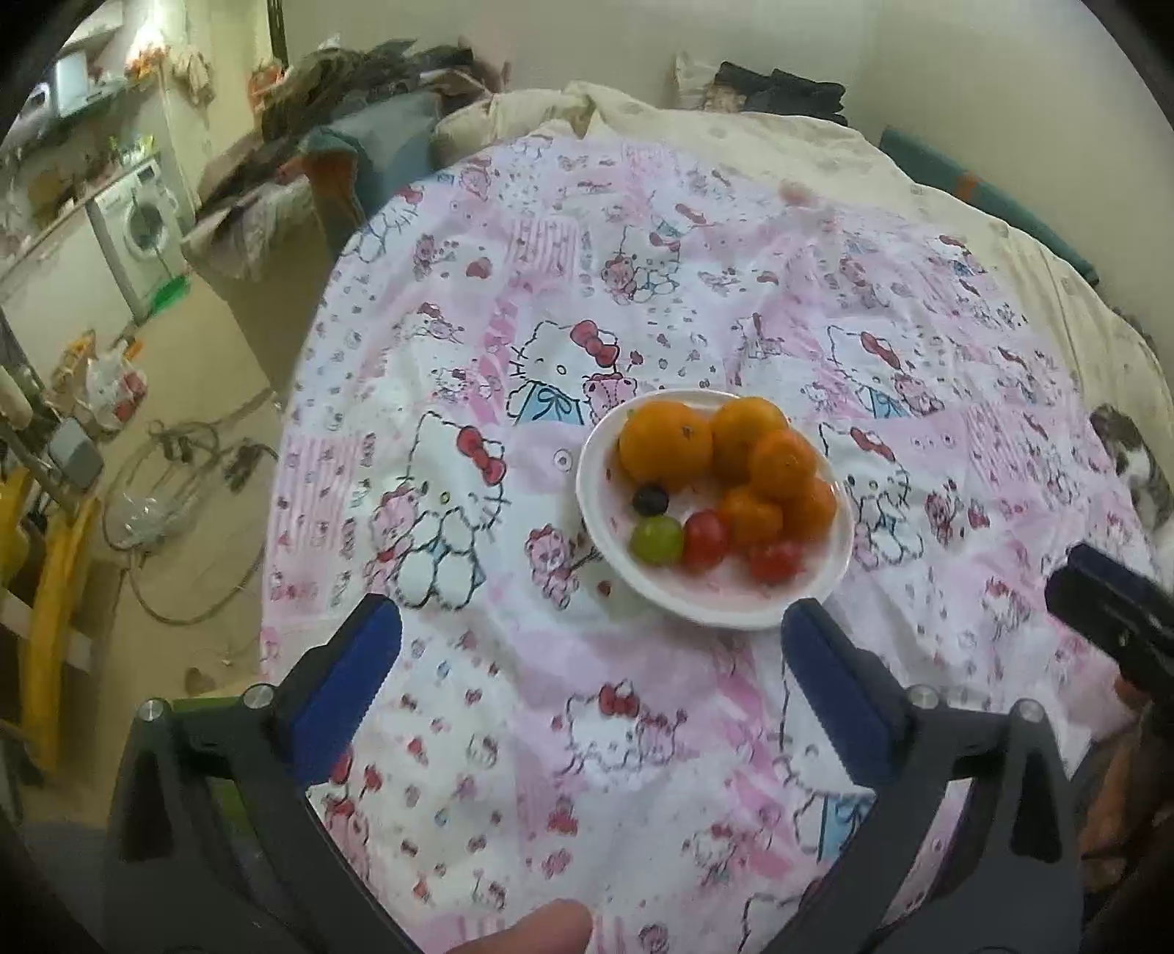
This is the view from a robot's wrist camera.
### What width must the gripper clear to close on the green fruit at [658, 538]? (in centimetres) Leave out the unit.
3

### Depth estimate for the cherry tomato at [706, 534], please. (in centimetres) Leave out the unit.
27

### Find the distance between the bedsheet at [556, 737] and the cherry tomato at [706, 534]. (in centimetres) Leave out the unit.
15

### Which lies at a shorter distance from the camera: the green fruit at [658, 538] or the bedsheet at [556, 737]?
bedsheet

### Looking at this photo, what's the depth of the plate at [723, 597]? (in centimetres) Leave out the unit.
26

